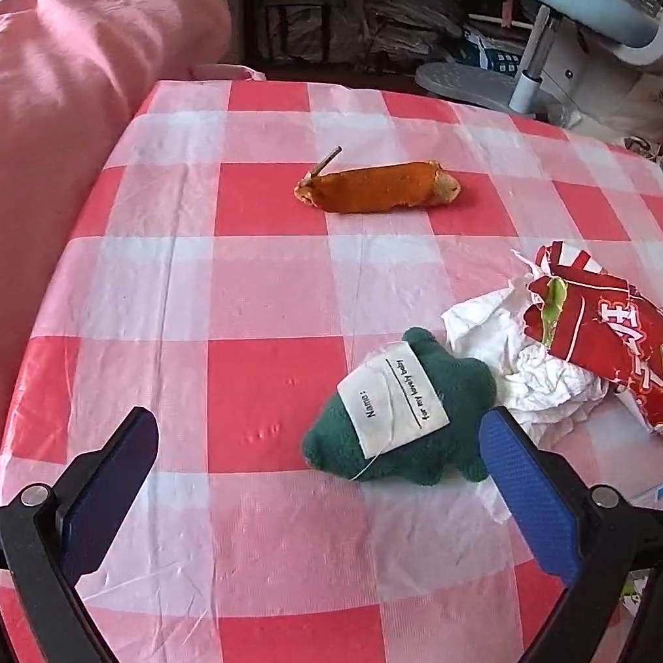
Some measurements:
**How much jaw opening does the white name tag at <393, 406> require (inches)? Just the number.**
1

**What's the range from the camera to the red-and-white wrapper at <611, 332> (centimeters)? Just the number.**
13

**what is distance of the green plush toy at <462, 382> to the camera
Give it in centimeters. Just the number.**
13

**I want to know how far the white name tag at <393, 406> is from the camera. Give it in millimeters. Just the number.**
127

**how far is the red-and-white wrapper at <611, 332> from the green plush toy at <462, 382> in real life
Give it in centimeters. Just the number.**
7

